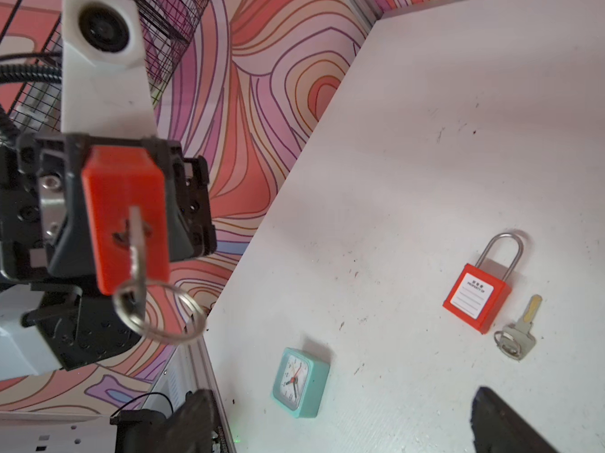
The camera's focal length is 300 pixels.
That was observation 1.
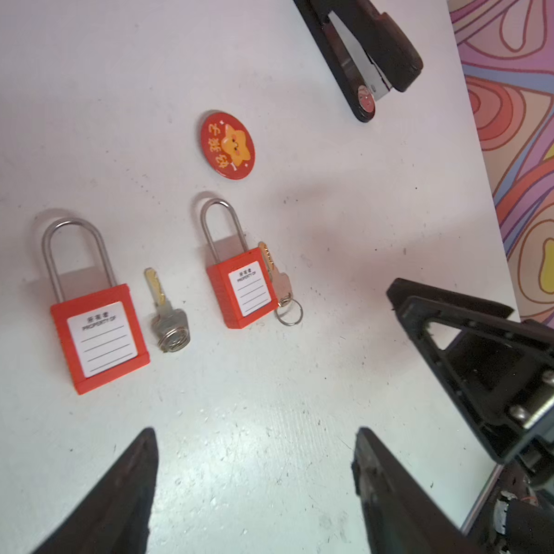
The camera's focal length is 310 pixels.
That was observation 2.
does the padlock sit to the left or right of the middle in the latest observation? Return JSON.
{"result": "left"}
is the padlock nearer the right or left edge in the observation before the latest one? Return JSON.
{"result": "right"}
